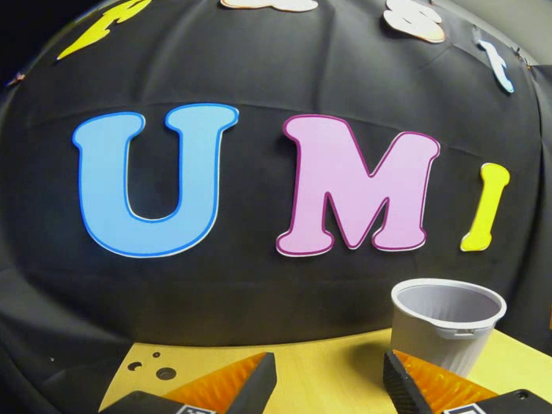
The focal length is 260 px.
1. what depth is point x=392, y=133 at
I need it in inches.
16 in
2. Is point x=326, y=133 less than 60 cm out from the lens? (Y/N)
Y
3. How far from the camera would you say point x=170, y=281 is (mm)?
389 mm
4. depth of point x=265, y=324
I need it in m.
0.44 m
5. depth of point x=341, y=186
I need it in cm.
41 cm
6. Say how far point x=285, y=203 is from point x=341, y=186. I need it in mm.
98 mm
